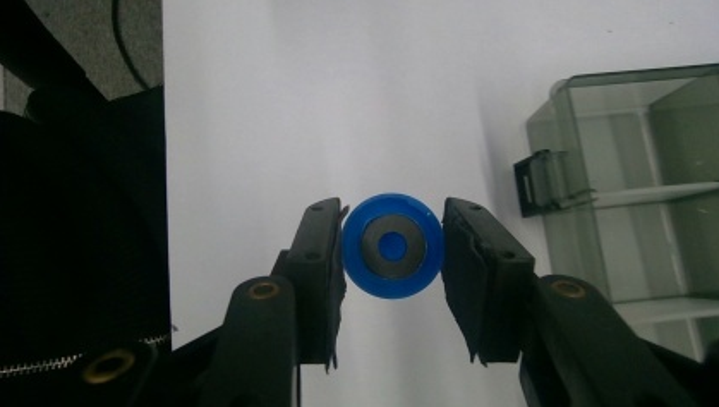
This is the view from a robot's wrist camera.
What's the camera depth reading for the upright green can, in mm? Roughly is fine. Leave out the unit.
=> not in this picture
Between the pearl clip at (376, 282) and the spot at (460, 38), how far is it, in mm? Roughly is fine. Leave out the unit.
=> not in frame
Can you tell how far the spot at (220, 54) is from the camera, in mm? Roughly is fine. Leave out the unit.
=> 195
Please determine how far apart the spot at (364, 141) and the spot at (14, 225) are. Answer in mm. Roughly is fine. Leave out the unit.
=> 202
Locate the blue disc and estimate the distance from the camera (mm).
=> (392, 246), 87mm
